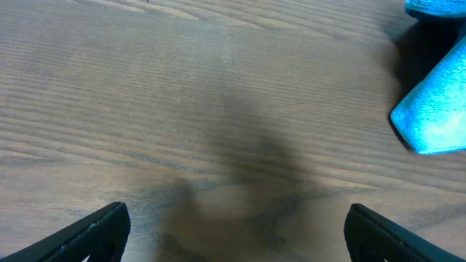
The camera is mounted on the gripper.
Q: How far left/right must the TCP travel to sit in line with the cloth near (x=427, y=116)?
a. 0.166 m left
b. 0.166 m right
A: b.
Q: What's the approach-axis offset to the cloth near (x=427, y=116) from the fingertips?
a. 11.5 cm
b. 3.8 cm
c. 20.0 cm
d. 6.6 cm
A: a.
